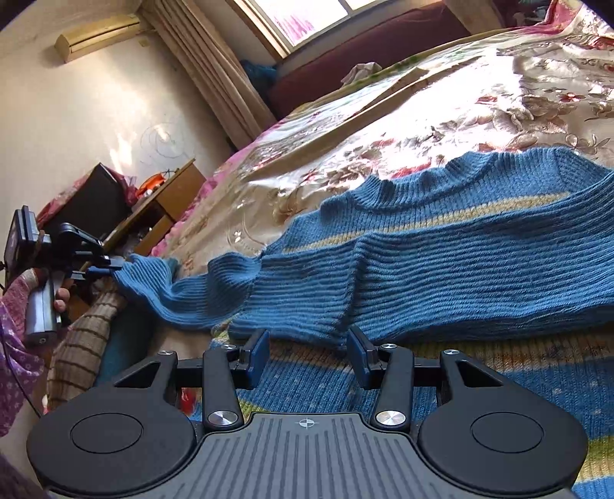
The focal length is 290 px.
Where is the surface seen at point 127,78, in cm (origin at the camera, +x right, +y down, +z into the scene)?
(-143.5, -148.2, 157.5)

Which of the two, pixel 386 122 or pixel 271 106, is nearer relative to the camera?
pixel 386 122

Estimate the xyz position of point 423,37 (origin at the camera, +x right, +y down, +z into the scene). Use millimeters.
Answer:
(734, -1449, 1282)

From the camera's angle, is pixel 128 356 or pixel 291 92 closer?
pixel 128 356

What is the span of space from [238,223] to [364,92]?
70.7cm

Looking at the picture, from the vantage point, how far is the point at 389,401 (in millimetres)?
64

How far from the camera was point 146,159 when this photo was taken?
1.73 meters

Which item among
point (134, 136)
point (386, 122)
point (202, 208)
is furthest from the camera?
point (134, 136)

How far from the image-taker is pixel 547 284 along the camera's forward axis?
4.43 inches

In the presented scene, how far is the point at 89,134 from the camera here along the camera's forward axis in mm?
1363

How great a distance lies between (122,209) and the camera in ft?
4.73

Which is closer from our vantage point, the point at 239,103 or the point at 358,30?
the point at 358,30

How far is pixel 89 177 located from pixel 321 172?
167.8cm

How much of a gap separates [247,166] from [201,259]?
0.53 meters

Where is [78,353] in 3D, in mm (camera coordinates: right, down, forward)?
(-300, 115, 271)

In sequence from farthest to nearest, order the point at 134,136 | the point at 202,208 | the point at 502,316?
the point at 134,136 → the point at 202,208 → the point at 502,316

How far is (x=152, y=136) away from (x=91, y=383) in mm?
2086

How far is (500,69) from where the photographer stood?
35.4 cm

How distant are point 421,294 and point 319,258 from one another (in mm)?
103

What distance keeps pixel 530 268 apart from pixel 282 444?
154 millimetres

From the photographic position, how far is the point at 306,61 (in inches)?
72.84

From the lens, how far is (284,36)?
1.87 metres

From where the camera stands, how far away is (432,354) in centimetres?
13.5
